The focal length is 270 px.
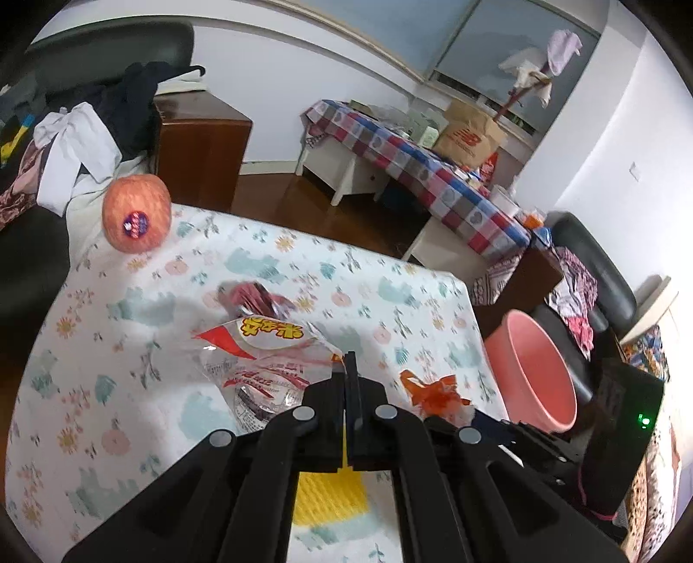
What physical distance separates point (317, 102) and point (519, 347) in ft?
5.002

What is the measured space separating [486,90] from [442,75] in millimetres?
396

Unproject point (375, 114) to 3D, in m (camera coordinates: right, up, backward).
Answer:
(0.172, 0.992, -1.224)

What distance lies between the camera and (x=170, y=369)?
0.165 meters

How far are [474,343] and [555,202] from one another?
1.461 m

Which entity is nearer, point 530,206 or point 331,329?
point 331,329

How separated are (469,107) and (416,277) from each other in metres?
1.350

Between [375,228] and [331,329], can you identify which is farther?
[375,228]

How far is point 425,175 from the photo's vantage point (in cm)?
104.9

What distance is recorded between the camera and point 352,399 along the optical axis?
88mm

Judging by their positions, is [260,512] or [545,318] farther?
[545,318]

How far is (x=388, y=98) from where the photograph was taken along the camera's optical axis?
1512 mm

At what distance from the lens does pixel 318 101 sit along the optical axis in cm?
123.4

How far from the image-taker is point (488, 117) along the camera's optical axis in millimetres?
1029

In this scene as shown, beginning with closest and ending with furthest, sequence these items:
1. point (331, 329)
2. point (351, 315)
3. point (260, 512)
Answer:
point (260, 512) → point (331, 329) → point (351, 315)

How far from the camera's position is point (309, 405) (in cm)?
8.6

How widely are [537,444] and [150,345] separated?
31.1cm

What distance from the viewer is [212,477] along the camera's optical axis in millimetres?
48

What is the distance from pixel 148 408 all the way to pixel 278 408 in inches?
4.29

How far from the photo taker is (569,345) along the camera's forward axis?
860 millimetres

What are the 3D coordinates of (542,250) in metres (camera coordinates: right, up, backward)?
(0.803, 0.177, -0.856)

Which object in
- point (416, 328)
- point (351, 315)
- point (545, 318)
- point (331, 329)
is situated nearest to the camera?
point (331, 329)

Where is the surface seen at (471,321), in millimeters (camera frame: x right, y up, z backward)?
(186, -40, -361)
